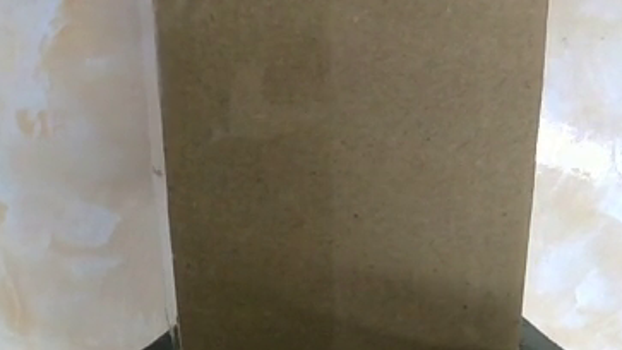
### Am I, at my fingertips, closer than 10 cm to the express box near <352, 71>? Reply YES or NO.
YES

